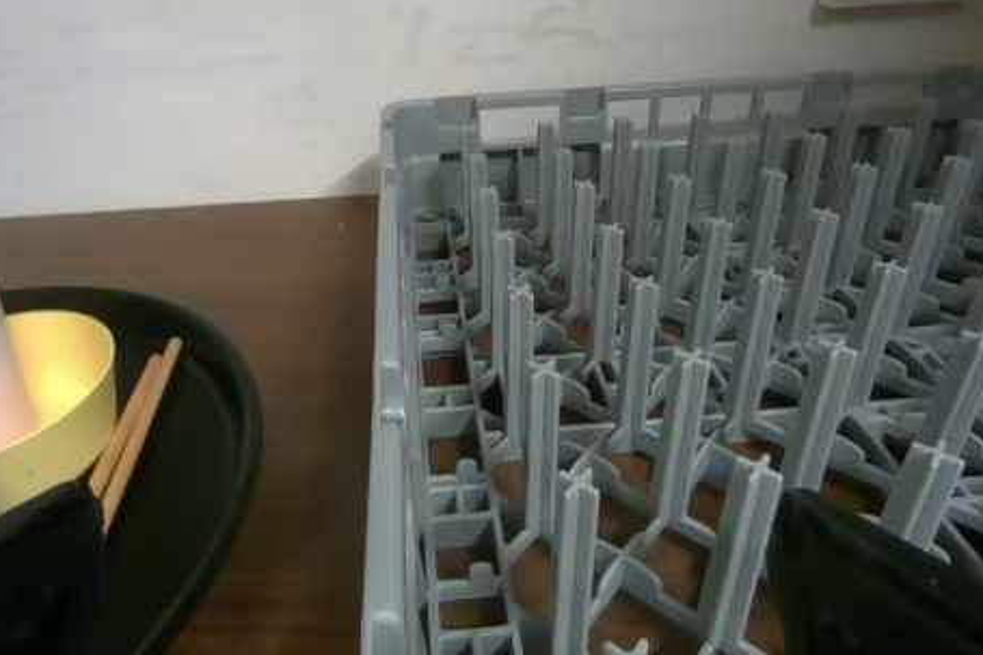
Before grasping the black tray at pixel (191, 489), should you move the gripper right?
1. Yes
2. No

2.

How far is it from the fingertips to the bowl at pixel (65, 351)?
1. 20 cm
2. 34 cm

2.

From the tips of the fingers, how far forward along the approach axis is the black tray?
1. 18 cm
2. 37 cm

1.

